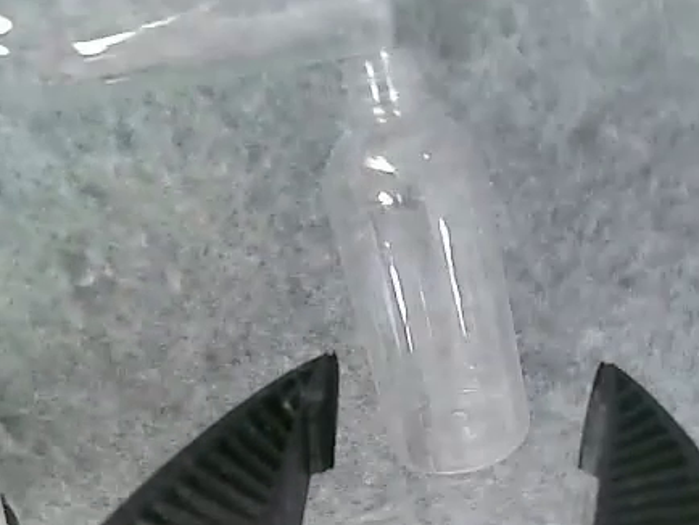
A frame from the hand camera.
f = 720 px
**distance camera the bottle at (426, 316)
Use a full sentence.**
Looking through the camera, the bottle at (426, 316) is about 230 mm away.

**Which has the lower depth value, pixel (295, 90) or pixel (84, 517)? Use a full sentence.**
Looking at pixel (295, 90) and pixel (84, 517), the camera sits closer to pixel (295, 90).

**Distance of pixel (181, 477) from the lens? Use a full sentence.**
The distance between the lens and pixel (181, 477) is 101 mm.

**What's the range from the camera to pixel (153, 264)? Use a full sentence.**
The image puts pixel (153, 264) at a depth of 221 mm.

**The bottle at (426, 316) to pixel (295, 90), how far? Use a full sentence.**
The distance from the bottle at (426, 316) to pixel (295, 90) is 80 mm.

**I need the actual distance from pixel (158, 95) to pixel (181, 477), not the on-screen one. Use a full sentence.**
Taking depth into account, pixel (158, 95) and pixel (181, 477) are 132 mm apart.

